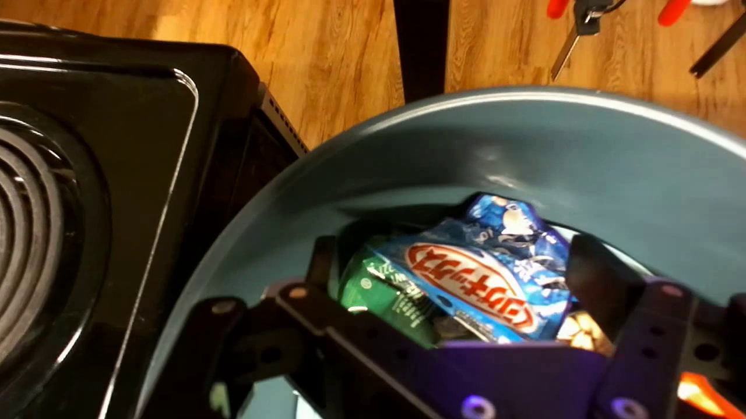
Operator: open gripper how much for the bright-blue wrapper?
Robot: About 7.7 cm across.
